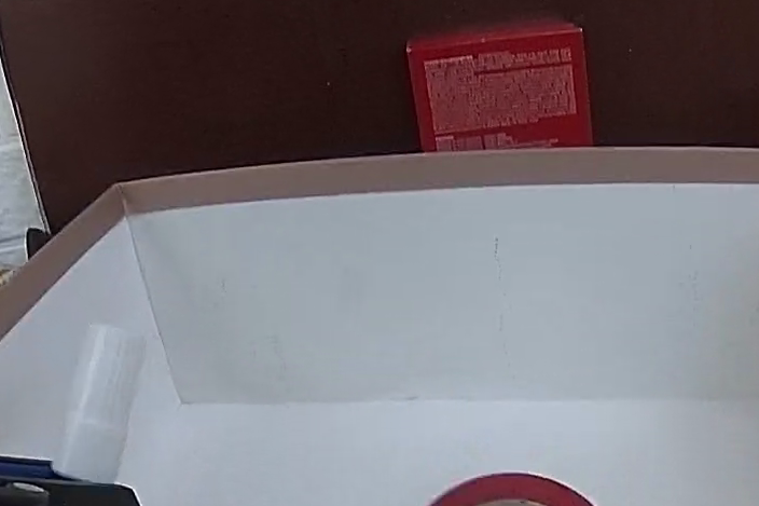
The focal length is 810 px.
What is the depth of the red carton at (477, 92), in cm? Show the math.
Real span ~ 8.8 cm
Edge pixels: (414, 98), (587, 82)
Span in the image = sqrt((587 - 414)**2 + (98 - 82)**2) = 174 px
Distance = focal length * real span / span in the image = 810 * 8.8 / 174 = 41.0 cm
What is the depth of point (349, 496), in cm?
28.1
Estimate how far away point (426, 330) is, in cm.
30.3
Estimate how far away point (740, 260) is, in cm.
26.9
